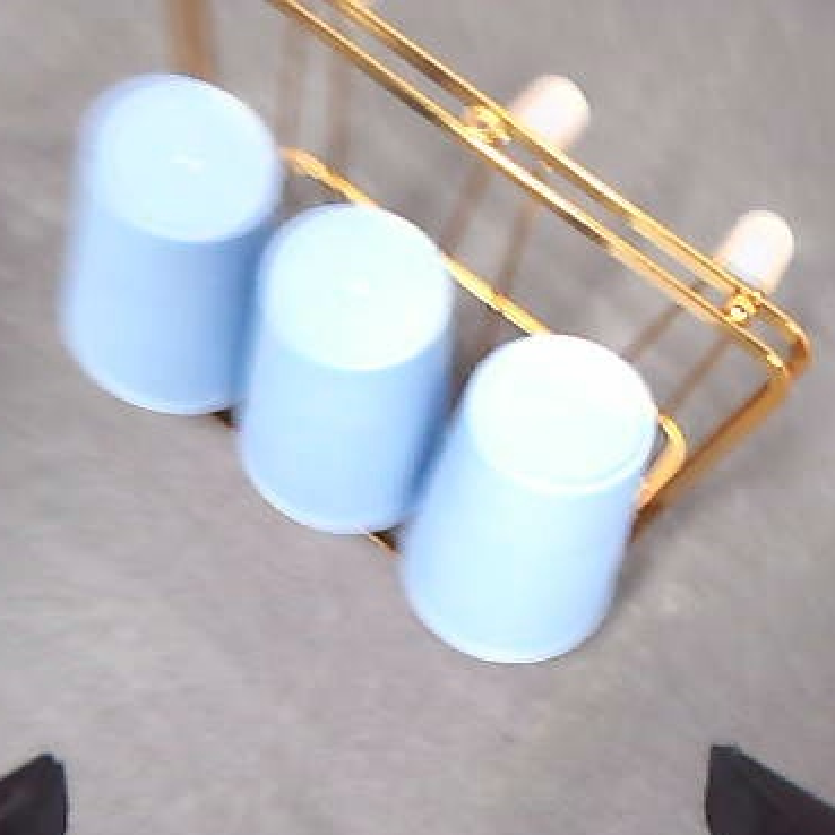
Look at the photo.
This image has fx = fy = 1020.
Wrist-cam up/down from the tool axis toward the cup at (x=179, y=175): Up
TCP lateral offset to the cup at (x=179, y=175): Left: 63 mm
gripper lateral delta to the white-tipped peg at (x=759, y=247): Right: 118 mm
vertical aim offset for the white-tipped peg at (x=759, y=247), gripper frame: Up: 41 mm
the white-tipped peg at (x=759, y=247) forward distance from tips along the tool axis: 234 mm
